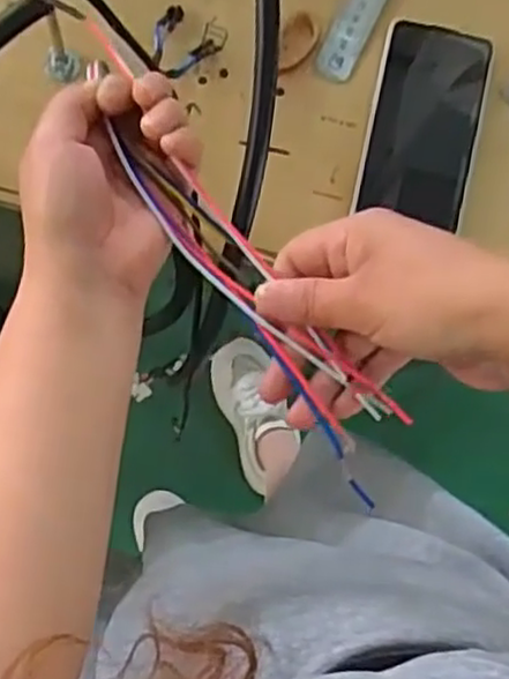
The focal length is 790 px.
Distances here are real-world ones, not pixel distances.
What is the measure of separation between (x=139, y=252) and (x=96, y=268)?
0.02m

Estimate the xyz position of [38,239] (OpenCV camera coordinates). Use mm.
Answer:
(-94, -43, 346)

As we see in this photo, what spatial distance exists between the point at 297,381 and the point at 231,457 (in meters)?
0.83

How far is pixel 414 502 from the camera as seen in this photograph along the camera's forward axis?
593 mm

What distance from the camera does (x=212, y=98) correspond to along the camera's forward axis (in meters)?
0.57

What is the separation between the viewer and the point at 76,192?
34.7 centimetres

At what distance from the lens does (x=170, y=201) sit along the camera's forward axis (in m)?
0.39

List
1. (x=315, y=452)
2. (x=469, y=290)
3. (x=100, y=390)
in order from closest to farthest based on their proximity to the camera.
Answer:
(x=469, y=290) → (x=100, y=390) → (x=315, y=452)

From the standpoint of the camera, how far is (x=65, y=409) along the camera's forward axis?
31.9 centimetres

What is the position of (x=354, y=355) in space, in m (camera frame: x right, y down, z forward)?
(0.045, 0.008, 0.365)

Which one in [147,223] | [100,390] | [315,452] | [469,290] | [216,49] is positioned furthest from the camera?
[315,452]

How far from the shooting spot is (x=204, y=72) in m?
0.57

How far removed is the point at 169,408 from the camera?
1162 millimetres

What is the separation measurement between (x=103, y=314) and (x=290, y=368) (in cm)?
8.6

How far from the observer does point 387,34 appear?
0.58 meters

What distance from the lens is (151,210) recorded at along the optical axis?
379 millimetres

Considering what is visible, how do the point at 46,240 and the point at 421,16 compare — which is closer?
the point at 46,240

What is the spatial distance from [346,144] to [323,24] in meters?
0.08

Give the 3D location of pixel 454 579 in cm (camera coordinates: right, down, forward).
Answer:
(10.5, 12.7, 41.9)

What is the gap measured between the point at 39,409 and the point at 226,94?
331 millimetres

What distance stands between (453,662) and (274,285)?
0.551ft

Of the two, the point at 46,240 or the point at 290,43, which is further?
the point at 290,43

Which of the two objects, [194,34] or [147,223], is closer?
[147,223]
